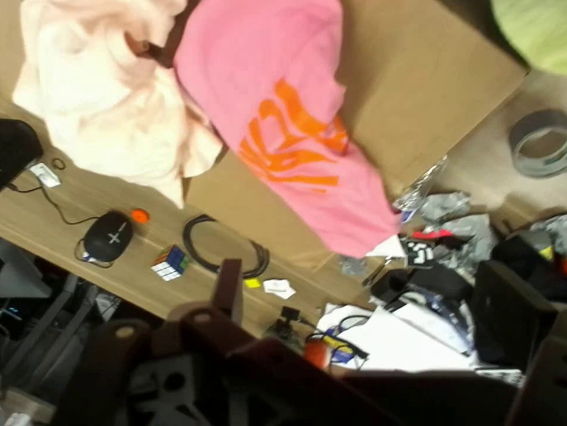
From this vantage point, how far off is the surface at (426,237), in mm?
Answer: About 843 mm.
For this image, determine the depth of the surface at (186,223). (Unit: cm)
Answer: About 102.2 cm.
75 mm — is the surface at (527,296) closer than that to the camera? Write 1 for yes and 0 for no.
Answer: 0
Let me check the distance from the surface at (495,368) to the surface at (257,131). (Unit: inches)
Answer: About 29.9 in.
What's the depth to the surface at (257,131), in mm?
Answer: About 421 mm.
